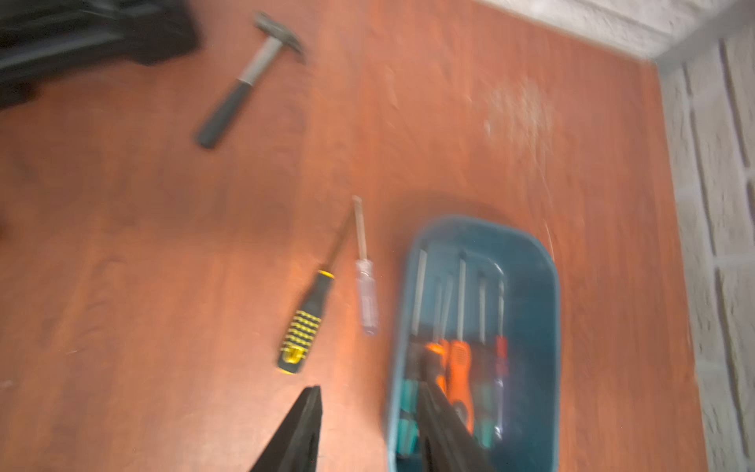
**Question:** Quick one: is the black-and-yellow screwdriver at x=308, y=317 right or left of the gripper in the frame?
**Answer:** left

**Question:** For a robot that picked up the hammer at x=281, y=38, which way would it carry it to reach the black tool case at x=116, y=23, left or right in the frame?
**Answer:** left

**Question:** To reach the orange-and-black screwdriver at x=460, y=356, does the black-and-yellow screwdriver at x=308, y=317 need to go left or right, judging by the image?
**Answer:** right

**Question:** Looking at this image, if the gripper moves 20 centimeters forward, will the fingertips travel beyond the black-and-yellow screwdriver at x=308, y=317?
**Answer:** yes

